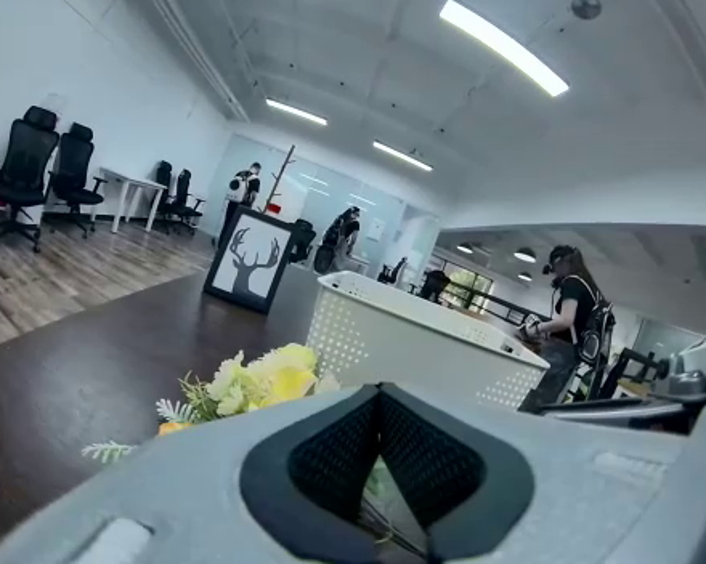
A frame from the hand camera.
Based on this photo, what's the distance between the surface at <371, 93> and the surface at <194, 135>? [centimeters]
Roughly 339 cm.
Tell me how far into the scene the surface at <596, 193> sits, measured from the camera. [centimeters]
Roughly 182 cm.
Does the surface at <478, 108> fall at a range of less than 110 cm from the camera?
No.
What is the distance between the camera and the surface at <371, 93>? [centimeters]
Roughly 358 cm.
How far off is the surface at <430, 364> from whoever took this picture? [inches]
Roughly 12 in.
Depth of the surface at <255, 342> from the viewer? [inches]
Roughly 15 in.
